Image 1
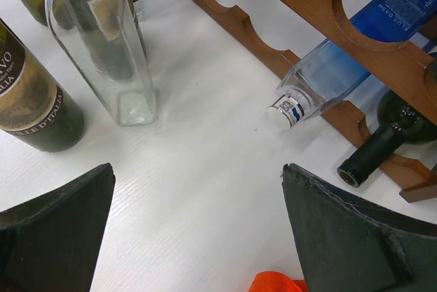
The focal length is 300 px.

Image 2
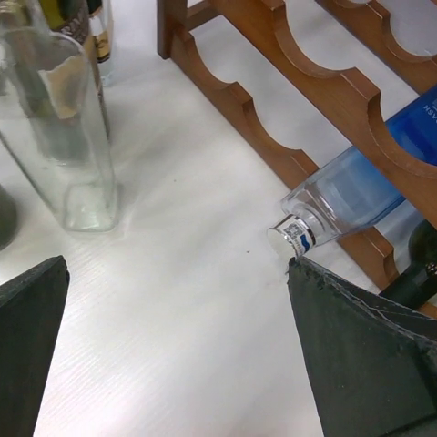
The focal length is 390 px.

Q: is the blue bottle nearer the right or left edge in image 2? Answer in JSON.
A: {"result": "right"}
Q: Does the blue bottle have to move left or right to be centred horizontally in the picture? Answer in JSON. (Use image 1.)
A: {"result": "left"}
